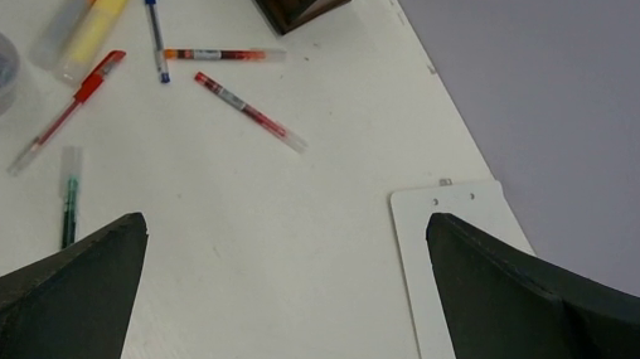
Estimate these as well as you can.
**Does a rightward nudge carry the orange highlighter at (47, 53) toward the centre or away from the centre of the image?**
Toward the centre

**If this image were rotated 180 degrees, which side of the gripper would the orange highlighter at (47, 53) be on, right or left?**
Right

